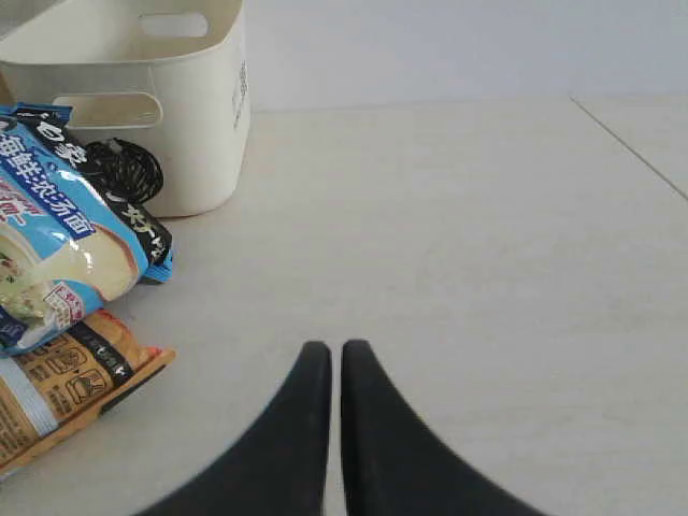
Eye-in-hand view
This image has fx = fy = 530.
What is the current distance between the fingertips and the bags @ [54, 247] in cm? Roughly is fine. approx 26 cm
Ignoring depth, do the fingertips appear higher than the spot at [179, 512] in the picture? yes
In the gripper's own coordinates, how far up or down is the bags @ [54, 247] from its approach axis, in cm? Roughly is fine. down by 5 cm
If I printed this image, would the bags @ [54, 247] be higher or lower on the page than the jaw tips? higher
